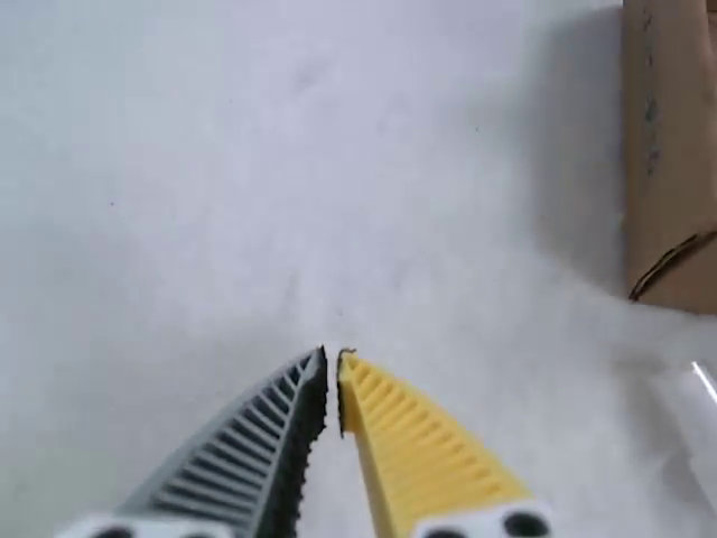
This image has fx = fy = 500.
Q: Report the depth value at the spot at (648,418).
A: 0.160 m.
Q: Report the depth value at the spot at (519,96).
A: 0.219 m.
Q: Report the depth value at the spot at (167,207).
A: 0.198 m.
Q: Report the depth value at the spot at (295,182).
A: 0.202 m.
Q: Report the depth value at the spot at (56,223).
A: 0.196 m.
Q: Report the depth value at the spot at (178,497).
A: 0.082 m.
